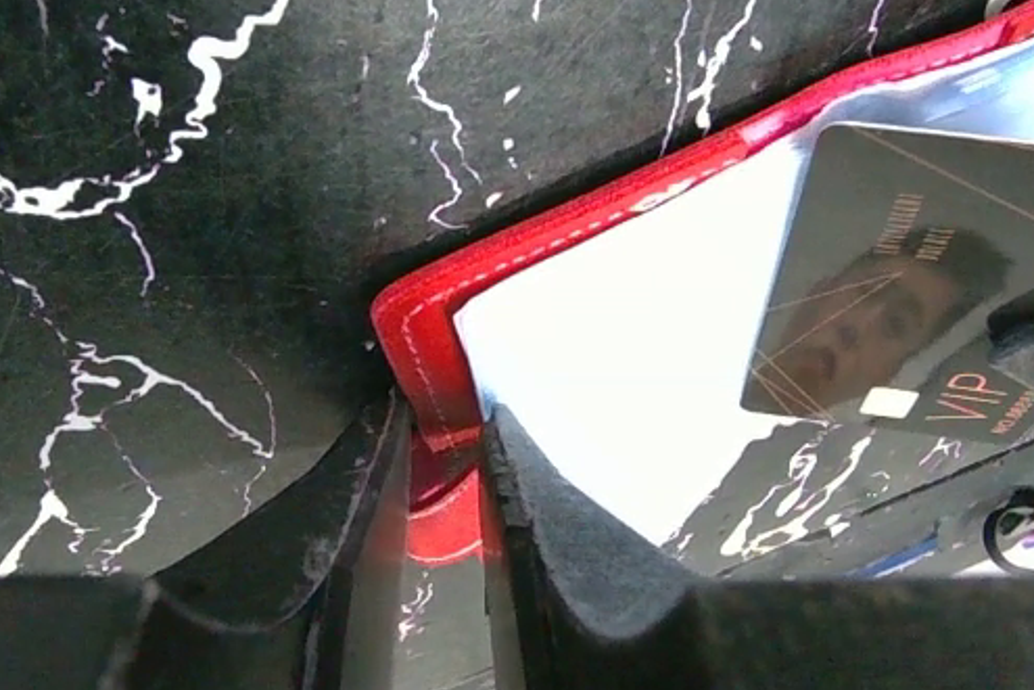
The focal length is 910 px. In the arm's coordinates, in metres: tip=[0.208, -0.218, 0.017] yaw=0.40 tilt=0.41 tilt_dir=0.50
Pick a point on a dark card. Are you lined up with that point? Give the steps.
Dark card: at (964, 235)
Going straight down, the gripper lands at: (437, 404)
Gap right in the image ≈ 0.078 m
Gap up in the image ≈ 0.029 m
Image right, in the arm's axes = (cos(yaw), sin(yaw)) = (cos(0.40), sin(0.40)) = (0.921, 0.389)
Image up, in the arm's axes = (-sin(yaw), cos(yaw)) = (-0.389, 0.921)
Move = gap right × image right + gap up × image up = 0.078 × (0.921, 0.389) + 0.029 × (-0.389, 0.921) = (0.061, 0.057) m
Goal = tip + move = (0.208, -0.218) + (0.061, 0.057) = (0.269, -0.161) m
Distance to move = √(0.061² + 0.057²) = 0.083 m
Lined up (within 0.02 m)? 0.083 ≥ 0.02, so no
